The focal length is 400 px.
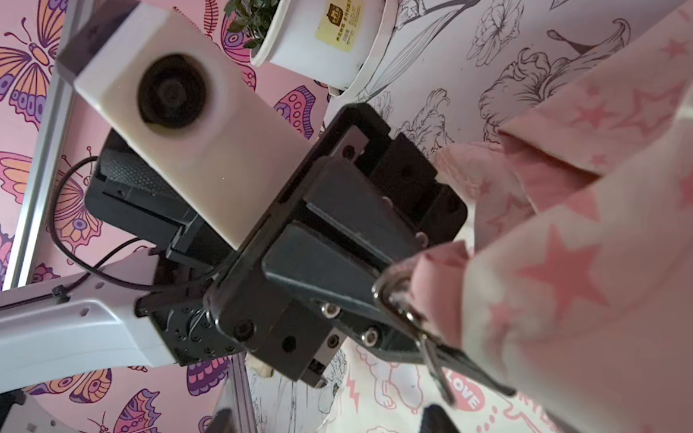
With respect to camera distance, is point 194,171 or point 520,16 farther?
point 520,16

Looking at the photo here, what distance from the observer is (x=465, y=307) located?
76mm

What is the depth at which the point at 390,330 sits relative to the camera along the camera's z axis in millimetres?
146

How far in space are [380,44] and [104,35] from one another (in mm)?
449

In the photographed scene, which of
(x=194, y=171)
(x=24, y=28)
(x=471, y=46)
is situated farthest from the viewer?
(x=24, y=28)

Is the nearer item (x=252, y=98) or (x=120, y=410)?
(x=252, y=98)

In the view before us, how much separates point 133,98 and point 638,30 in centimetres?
25.6

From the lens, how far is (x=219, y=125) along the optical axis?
0.11 metres

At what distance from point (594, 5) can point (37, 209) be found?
736 millimetres

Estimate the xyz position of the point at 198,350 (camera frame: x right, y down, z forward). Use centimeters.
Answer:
(-9.4, 7.9, 25.1)

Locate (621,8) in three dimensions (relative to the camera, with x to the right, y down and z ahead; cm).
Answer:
(15.8, -11.2, 23.6)

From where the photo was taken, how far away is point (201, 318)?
235 mm

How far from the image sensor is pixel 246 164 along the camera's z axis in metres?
0.14

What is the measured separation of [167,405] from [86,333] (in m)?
0.66

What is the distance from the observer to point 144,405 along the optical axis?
0.78 meters

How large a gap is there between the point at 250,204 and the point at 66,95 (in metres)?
0.59

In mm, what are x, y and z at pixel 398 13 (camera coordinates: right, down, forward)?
(65, -238, 501)

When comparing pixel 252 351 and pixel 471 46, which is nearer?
pixel 252 351

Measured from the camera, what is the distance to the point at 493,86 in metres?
0.32

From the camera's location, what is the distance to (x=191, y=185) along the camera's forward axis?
12.8cm

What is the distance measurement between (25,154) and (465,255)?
73.9 cm

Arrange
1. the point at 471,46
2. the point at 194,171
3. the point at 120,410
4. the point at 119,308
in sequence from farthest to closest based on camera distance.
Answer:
the point at 120,410, the point at 471,46, the point at 119,308, the point at 194,171

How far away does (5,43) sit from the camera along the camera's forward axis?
54.9 cm
